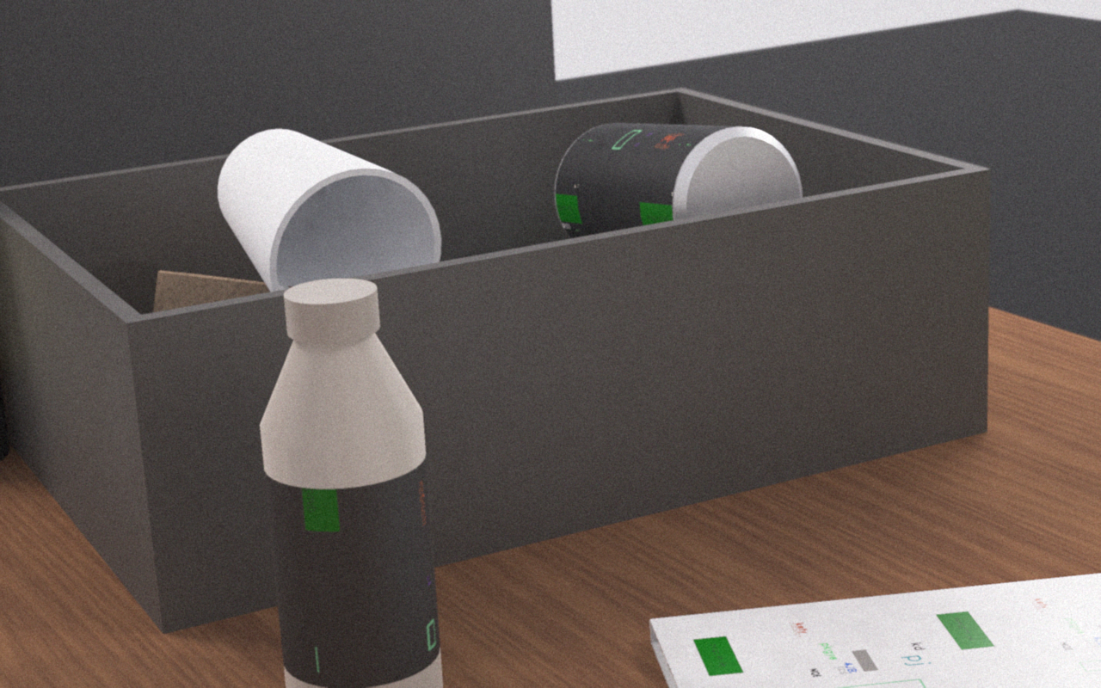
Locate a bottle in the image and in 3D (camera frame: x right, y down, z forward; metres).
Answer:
[348,501], at (-0.064, 0.050, 0.657)

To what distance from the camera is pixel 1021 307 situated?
3.66 metres

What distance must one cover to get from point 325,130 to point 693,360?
61.6 cm

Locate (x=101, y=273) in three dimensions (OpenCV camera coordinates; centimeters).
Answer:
(-21.3, -3.3, 97.8)

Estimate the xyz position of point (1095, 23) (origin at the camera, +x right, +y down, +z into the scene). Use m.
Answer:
(1.750, -1.029, 6.610)

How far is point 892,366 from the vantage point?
88.6cm

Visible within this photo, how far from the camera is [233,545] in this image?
30.09 inches

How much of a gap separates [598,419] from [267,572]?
14.6 centimetres

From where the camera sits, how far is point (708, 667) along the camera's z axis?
2.262 ft

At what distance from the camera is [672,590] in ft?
2.54

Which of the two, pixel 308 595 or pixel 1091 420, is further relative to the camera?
pixel 1091 420

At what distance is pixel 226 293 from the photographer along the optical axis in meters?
0.89

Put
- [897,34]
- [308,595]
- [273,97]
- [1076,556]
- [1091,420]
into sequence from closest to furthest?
1. [308,595]
2. [1076,556]
3. [1091,420]
4. [273,97]
5. [897,34]

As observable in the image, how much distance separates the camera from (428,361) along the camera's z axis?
2.569 ft

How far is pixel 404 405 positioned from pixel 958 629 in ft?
0.68

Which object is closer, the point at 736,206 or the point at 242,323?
the point at 242,323

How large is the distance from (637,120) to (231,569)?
1.366 feet

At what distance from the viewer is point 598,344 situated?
81.5 centimetres
